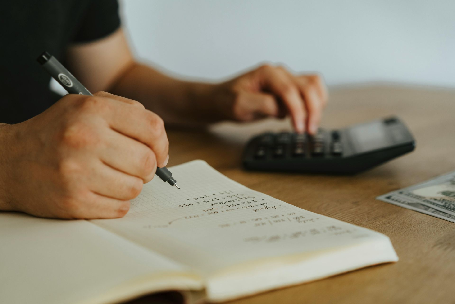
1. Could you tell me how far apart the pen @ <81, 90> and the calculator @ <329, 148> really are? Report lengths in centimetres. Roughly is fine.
22
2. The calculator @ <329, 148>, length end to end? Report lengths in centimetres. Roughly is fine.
15
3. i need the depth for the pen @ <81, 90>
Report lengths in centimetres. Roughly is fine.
42
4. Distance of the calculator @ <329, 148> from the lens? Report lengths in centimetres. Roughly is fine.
53
